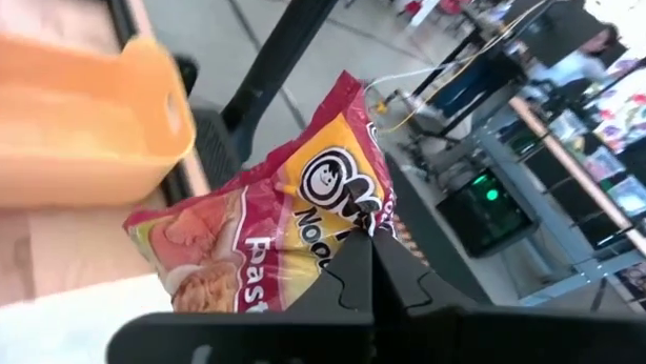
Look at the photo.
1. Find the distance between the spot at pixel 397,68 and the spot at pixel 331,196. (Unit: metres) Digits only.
3.92
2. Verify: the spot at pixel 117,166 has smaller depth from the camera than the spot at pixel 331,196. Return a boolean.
False
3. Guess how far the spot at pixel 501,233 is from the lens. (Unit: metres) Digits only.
2.23
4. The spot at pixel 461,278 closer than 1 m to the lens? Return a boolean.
False
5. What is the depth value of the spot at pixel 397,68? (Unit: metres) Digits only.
3.74
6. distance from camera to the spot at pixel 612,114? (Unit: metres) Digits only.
2.89
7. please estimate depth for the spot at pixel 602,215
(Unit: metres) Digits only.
2.03
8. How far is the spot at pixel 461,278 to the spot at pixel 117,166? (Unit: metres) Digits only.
2.14
